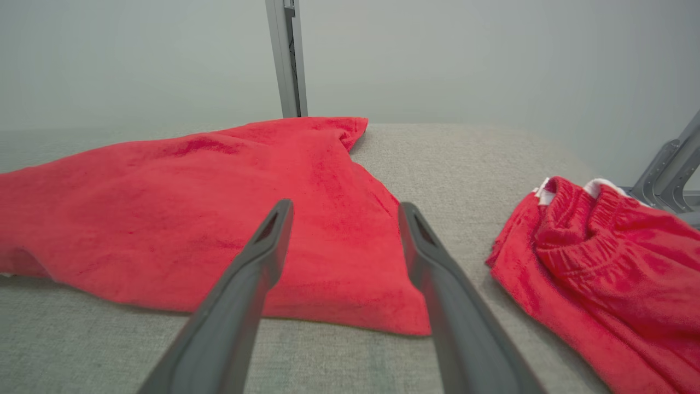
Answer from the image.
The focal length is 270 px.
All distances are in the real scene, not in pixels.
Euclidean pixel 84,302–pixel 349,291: 7 in
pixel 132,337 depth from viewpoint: 6 in
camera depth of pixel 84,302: 6 in
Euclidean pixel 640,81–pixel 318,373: 37 in
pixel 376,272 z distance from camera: 7 in
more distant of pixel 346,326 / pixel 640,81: pixel 640,81
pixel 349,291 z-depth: 6 in
